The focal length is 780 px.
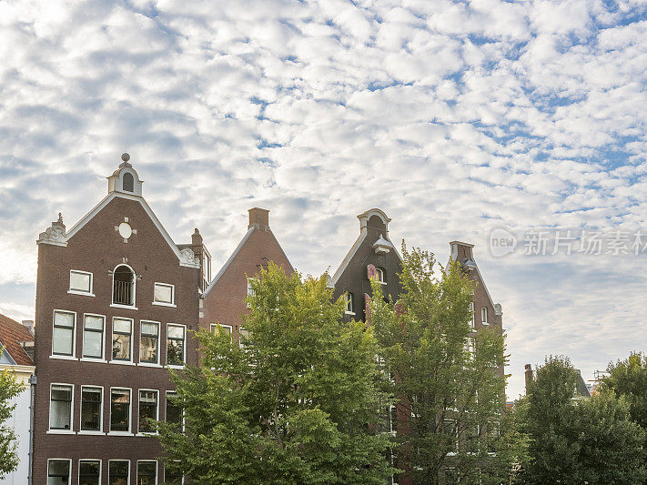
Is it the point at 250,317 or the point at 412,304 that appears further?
the point at 412,304

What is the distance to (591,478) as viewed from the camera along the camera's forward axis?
44264mm

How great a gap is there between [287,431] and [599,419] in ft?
68.9

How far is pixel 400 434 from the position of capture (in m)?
39.6

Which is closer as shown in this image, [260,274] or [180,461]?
[180,461]

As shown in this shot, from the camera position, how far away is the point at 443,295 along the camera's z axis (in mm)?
41561

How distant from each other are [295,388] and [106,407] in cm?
999

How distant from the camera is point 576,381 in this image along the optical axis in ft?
160

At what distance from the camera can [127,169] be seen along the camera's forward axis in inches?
1622

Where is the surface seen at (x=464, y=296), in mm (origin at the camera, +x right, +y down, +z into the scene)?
(7267, 2768, 40400)

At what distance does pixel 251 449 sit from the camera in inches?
1240

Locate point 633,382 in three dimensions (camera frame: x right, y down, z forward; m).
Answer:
(20.66, 9.33, 52.14)

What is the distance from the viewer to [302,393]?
33.2m

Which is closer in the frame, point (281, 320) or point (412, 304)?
point (281, 320)

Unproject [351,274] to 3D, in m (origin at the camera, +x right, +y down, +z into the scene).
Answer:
(1.70, 1.92, 47.30)

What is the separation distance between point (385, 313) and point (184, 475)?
13.0 meters

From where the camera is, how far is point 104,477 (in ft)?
122

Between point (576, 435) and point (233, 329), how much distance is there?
68.8ft

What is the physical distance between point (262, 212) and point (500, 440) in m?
18.1

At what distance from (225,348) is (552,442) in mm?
21394

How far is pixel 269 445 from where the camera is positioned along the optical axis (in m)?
31.5
